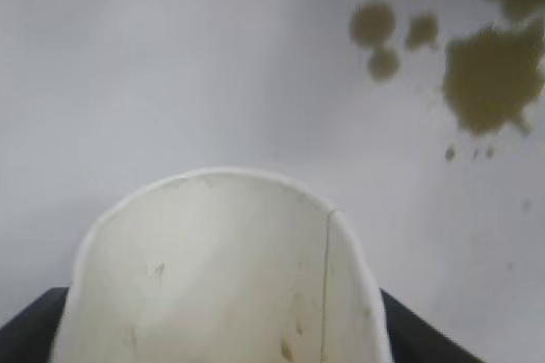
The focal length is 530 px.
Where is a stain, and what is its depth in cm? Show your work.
Position in the image: (493, 79)
Edge pixels: (492, 27), (496, 131)
Size in the image = sqrt((496 - 492)^2 + (131 - 27)^2) = 104 px
True size: about 3.9 cm
Depth = focal length * true size / size in the image = 530 * 3.9 / 104 = 19.9 cm
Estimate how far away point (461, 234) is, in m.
0.226
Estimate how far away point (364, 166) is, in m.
0.231
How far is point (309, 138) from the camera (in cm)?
23.4
